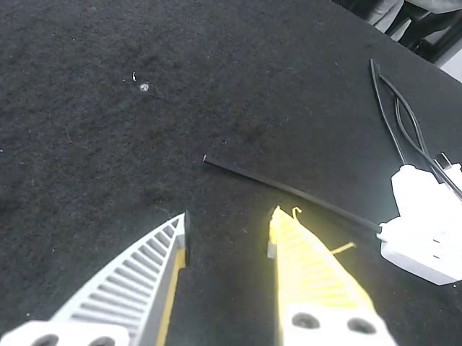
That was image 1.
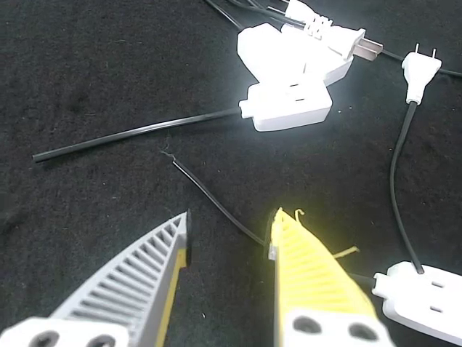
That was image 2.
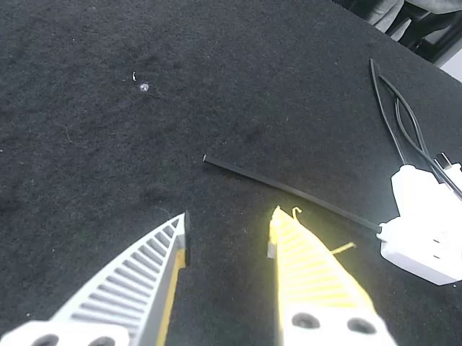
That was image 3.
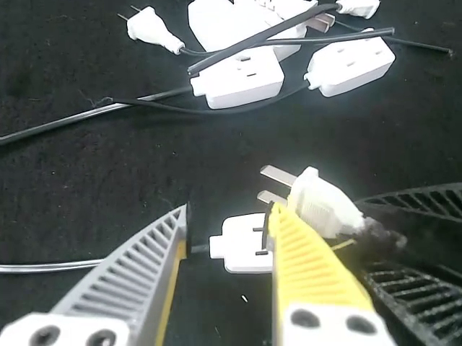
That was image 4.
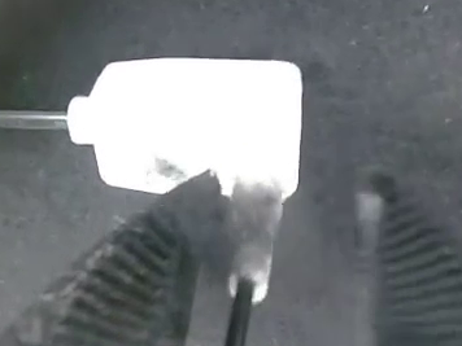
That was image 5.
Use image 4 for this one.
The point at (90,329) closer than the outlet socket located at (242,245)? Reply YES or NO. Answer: YES
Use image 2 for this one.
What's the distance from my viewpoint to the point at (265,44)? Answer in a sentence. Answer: Seen from the camera, the point at (265,44) lies at a depth of 231 millimeters.
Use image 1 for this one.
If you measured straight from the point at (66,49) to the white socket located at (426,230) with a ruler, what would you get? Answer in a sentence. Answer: The vector from the point at (66,49) to the white socket located at (426,230) has a length of 279 millimeters.
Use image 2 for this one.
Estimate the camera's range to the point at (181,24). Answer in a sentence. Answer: From the lens, the point at (181,24) is about 262 millimeters away.
